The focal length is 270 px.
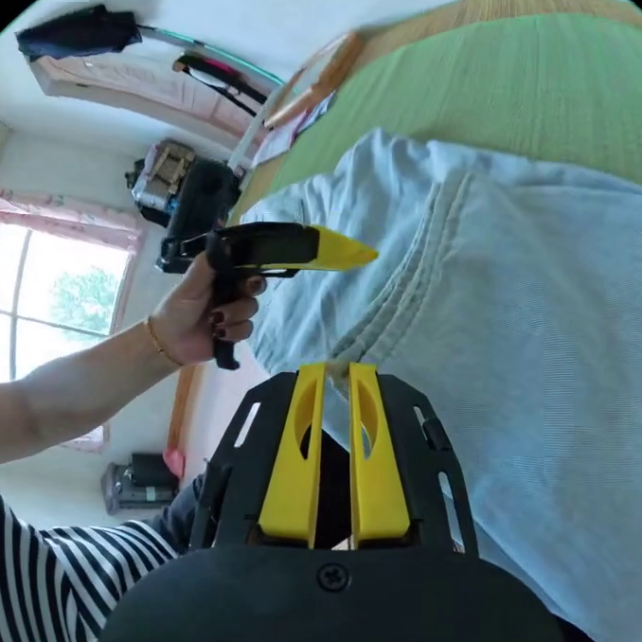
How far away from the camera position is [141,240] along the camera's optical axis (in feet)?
10.00

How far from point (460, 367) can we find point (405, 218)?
0.20 meters

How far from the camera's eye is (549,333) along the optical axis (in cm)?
15.4

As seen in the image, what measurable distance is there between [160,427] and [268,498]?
4.82 meters

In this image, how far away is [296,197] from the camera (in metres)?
0.52

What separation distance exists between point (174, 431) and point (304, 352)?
180.14 inches

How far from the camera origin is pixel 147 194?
2247 mm

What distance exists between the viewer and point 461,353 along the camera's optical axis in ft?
0.66

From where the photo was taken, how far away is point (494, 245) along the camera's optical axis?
20.6 centimetres

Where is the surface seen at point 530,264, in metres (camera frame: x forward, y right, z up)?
(0.178, 0.169, 0.054)

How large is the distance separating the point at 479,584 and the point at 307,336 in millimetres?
349

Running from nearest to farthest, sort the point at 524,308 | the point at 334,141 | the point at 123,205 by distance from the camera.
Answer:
the point at 524,308
the point at 334,141
the point at 123,205

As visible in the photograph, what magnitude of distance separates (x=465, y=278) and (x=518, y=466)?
0.530ft

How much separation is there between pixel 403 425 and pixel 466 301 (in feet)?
0.57

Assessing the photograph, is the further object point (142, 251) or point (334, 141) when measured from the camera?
point (142, 251)

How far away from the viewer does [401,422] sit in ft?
0.27

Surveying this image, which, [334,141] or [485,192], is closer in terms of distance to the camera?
[485,192]

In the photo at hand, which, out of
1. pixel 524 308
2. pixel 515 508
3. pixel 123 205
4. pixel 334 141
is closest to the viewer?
pixel 515 508

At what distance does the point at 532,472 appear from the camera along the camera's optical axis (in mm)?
128

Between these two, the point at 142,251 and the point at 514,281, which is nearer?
the point at 514,281

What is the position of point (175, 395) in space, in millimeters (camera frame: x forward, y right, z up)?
(3787, -2325, -1083)

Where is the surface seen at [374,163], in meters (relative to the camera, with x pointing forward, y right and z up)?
(0.381, 0.078, 0.248)

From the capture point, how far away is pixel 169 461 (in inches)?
137.33
